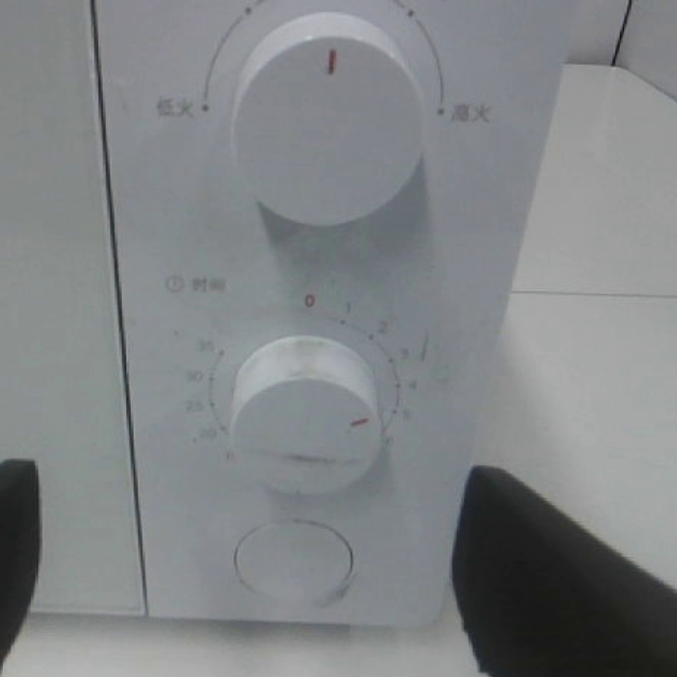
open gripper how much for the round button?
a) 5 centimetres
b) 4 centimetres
b
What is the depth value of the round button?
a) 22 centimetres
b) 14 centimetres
a
